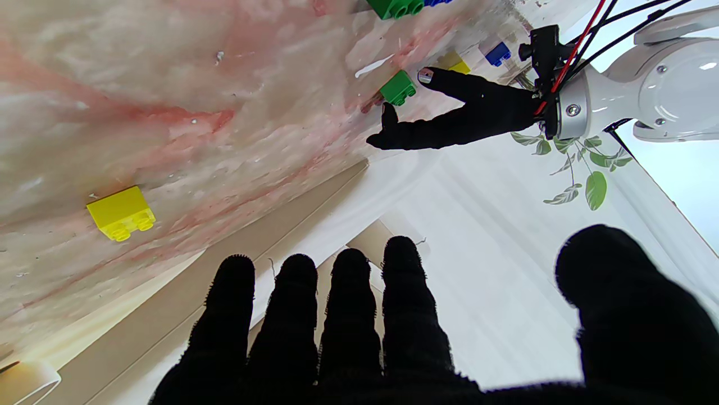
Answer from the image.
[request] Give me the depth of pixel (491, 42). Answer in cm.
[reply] 42.0 cm
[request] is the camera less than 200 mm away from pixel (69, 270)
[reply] No
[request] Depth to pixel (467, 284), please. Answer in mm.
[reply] 631 mm
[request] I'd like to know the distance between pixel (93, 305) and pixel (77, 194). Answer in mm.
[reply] 301 mm
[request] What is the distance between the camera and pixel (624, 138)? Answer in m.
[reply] 0.947 m
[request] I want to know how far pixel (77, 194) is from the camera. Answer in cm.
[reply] 18.6 cm
